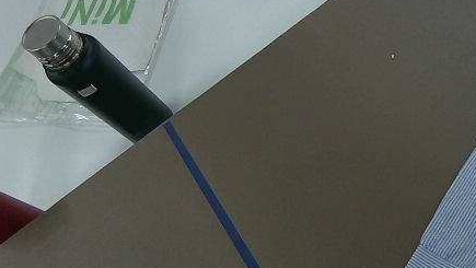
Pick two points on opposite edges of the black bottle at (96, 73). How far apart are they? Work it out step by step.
Real span ≈ 6.6 cm
Edges: (74, 98), (113, 56)
Apparent span = √((113 − 74)² + (98 − 56)²) = 57 px
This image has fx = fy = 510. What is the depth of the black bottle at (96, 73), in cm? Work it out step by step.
Depth = focal length × real span / apparent span = 510 × 6.6 / 57 = 59.1 cm
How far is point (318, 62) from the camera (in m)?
0.59
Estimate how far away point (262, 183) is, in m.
0.54
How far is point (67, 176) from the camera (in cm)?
74.6
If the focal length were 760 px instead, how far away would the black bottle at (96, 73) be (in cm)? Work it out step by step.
Depth = focal length × real span / apparent span = 760 × 6.6 / 57 = 88.0 cm
